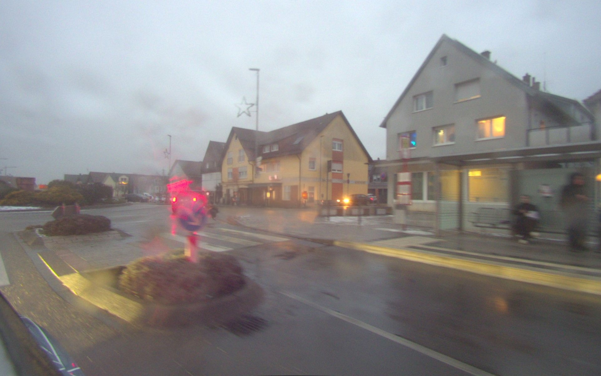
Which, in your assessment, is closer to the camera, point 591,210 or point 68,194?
point 591,210

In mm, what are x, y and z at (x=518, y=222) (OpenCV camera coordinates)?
(5985, 938, 8384)

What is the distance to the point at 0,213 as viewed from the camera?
1578 centimetres

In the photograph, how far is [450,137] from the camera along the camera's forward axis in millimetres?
22616

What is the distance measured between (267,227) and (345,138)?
106ft

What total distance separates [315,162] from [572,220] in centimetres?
3239

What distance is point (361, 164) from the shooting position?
43908mm

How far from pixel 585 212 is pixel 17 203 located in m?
25.3

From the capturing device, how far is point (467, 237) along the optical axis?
8599 millimetres

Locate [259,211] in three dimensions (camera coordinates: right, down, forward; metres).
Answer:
(-2.17, 1.41, 18.51)

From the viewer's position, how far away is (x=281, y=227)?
11475 millimetres

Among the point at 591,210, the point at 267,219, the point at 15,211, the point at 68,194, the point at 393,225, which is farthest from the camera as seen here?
the point at 68,194

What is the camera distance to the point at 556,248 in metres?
6.93

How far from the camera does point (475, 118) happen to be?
20.9 m

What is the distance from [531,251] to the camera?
6562 millimetres

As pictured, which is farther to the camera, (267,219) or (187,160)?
(187,160)

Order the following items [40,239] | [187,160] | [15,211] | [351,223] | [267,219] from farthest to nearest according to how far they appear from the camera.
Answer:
[187,160], [15,211], [267,219], [351,223], [40,239]

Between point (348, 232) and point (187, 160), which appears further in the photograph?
point (187, 160)

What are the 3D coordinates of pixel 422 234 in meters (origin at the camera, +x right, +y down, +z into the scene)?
(3.67, 1.35, 9.08)

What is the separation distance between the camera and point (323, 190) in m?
39.6

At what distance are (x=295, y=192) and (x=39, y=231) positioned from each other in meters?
37.9

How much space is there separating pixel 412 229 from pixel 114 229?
9.55 metres

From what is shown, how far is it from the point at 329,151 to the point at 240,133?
17.5 meters
